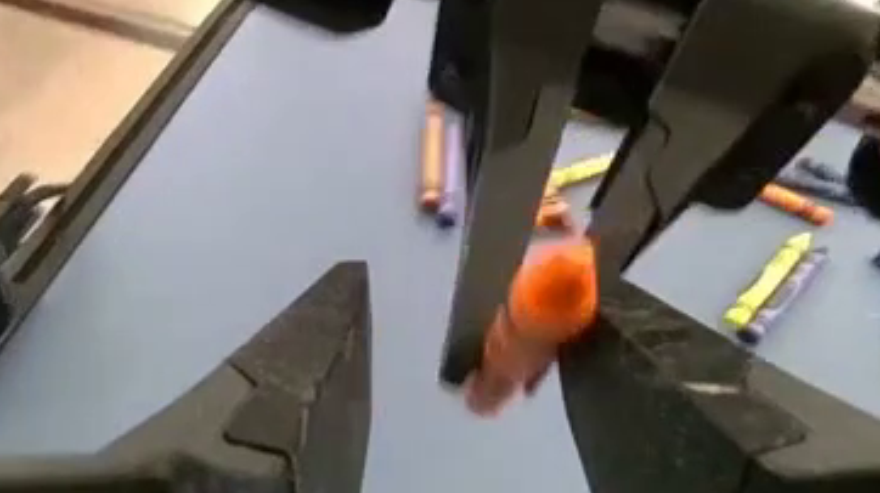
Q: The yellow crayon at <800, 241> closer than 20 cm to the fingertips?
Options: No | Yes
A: No
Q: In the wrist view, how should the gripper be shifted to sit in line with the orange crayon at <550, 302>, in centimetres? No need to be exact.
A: 1 cm right, 1 cm up
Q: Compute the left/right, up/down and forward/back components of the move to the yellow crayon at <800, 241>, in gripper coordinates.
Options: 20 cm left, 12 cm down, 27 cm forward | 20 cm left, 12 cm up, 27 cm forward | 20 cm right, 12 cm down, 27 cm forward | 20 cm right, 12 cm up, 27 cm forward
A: 20 cm right, 12 cm down, 27 cm forward
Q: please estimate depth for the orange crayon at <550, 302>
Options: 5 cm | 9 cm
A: 9 cm
